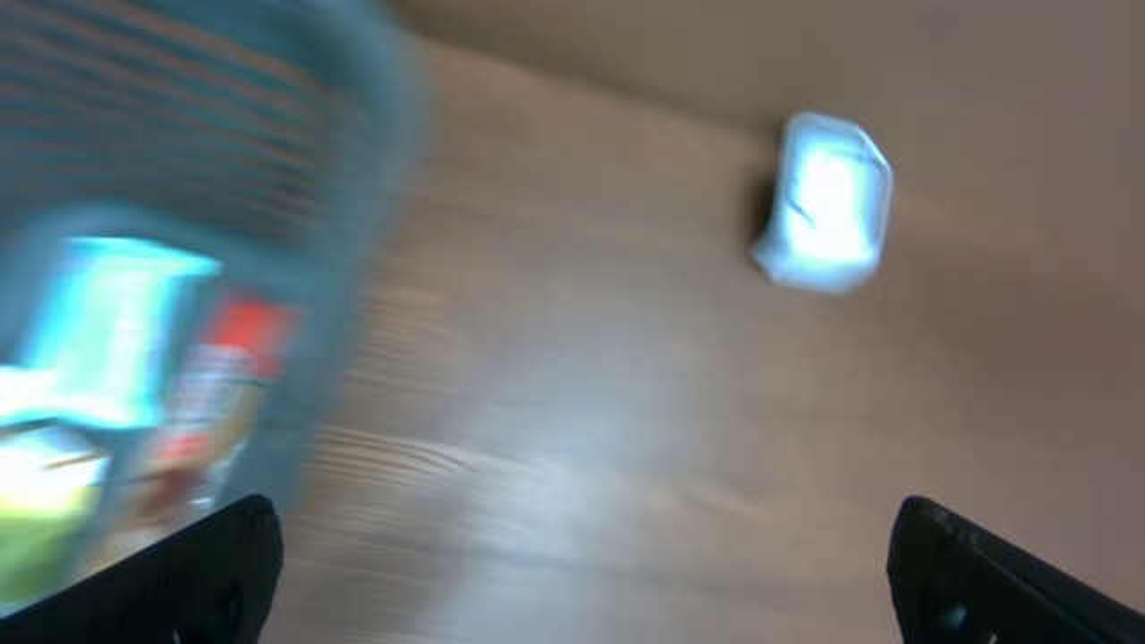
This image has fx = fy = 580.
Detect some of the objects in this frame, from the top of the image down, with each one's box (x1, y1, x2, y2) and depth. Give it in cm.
gray plastic basket: [0, 0, 420, 504]; 49.6 cm
white plastic packet: [753, 113, 893, 293]; 52.5 cm
red snack packet: [95, 293, 295, 569]; 38.8 cm
green packet: [0, 426, 109, 603]; 34.8 cm

